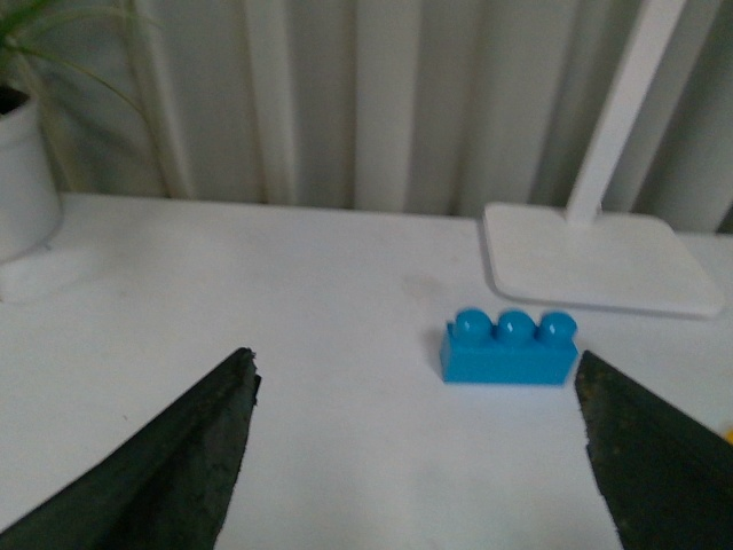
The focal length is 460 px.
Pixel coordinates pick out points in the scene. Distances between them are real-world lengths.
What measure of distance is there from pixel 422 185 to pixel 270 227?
207 millimetres

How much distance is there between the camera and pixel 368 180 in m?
0.598

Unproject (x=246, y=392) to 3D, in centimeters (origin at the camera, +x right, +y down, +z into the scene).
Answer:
(-2.4, 2.3, 9.3)

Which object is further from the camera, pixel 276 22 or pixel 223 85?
pixel 223 85

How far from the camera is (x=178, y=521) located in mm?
69

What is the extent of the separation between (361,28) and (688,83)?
389 millimetres

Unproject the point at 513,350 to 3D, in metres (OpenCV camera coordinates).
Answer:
(0.110, 0.051, 0.340)

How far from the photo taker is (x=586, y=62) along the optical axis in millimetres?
509

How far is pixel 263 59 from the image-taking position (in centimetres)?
50.9

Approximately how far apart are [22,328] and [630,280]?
0.571m

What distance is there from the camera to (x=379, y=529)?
0.271 metres

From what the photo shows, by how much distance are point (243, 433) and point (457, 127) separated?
0.543 m

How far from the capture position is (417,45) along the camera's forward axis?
0.492m

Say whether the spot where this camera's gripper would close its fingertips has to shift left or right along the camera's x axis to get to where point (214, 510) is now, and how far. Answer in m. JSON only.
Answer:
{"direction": "left", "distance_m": 0.038}

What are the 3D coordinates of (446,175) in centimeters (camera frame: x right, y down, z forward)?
(10.6, -14.0, 60.6)

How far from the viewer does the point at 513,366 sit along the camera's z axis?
1.141 feet

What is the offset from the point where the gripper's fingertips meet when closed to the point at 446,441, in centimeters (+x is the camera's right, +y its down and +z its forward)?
(4.6, 9.4, 21.8)

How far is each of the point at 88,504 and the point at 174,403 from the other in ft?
0.071

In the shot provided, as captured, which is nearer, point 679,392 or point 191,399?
point 191,399

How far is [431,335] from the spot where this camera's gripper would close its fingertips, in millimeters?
309

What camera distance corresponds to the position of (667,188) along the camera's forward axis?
597 millimetres

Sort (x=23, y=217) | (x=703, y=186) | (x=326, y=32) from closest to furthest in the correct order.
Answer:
(x=23, y=217)
(x=326, y=32)
(x=703, y=186)

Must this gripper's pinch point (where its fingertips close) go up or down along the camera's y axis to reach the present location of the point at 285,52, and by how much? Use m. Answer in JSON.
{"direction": "up", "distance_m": 0.270}

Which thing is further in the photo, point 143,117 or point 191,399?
point 143,117

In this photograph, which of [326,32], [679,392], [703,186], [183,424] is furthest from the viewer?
[703,186]

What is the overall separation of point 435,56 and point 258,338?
366 mm

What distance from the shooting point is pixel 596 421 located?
8.9cm
